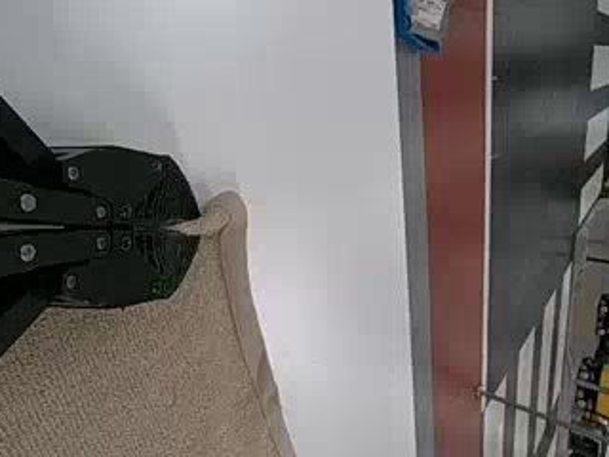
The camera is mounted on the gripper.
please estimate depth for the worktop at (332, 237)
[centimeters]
I'd estimate 29.5cm.
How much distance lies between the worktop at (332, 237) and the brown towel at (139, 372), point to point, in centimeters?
15.0cm
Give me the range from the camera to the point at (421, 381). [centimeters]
Depth: 233.7cm.
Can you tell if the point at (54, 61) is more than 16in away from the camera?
no
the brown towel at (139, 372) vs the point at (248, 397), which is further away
The point at (248, 397) is farther.
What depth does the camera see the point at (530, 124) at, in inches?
That's 130.7in.
